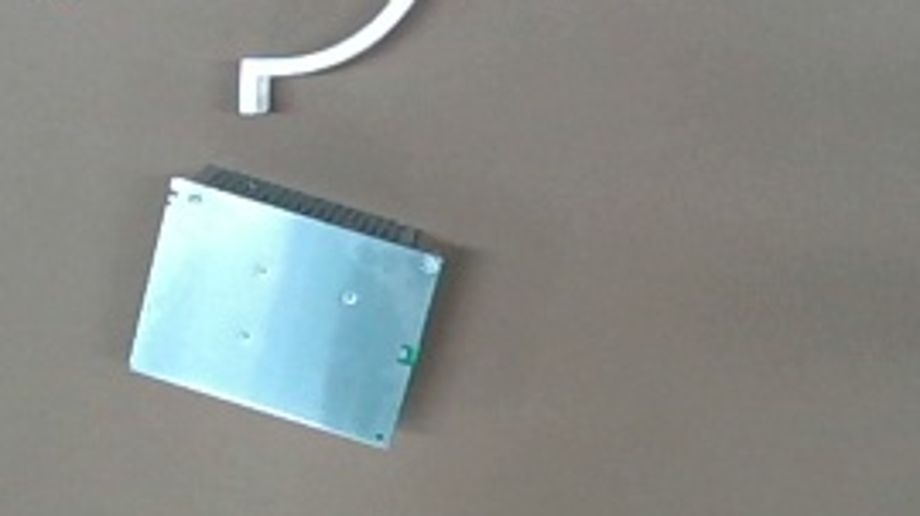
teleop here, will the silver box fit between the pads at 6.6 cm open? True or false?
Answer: False.
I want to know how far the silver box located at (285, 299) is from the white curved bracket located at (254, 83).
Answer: About 10.1 cm.
